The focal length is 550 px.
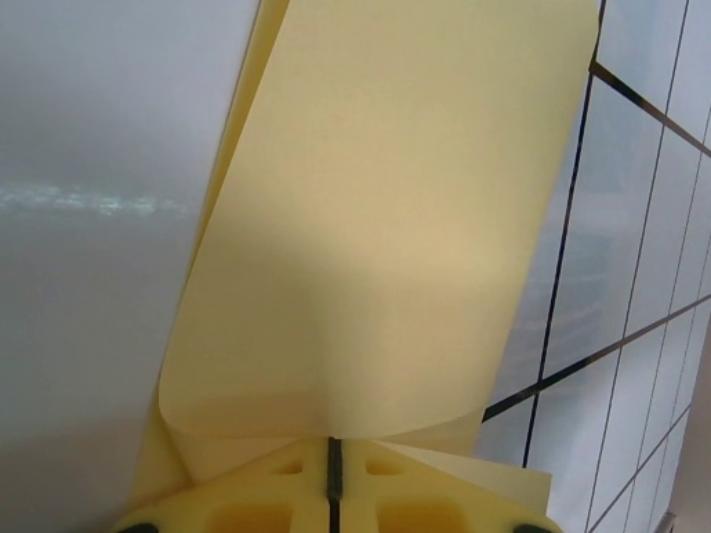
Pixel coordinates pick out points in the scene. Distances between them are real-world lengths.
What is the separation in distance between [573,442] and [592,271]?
0.073m

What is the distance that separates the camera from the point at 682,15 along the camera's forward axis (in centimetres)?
23.3

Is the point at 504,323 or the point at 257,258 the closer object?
the point at 257,258

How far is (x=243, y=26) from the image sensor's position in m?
0.069

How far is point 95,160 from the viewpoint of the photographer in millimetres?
58

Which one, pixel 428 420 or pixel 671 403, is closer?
pixel 428 420

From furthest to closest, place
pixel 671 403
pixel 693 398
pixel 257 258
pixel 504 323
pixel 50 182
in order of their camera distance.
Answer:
pixel 693 398 > pixel 671 403 > pixel 504 323 > pixel 257 258 > pixel 50 182

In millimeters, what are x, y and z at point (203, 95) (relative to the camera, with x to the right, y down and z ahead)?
(-19, -21, 66)

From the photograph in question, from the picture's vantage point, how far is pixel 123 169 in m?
0.060

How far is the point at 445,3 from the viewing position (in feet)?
0.328

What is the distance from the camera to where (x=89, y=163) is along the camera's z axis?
5.7 centimetres

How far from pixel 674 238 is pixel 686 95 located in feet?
0.256

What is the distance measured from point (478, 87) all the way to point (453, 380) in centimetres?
6.3

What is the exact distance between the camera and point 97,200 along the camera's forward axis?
0.192 feet

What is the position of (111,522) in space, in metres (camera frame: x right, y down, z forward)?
(-0.031, 0.032, 0.067)

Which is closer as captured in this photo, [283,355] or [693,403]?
[283,355]

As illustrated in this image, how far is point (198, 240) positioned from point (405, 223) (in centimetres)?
4.3

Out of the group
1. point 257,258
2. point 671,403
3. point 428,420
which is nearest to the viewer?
point 257,258

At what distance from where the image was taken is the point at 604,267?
21.1 cm

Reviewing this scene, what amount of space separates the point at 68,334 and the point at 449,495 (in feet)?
0.167

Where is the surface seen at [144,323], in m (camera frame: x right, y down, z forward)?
(-0.026, 0.007, 0.066)

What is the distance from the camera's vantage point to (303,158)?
0.264 feet

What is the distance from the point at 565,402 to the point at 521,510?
0.150 m
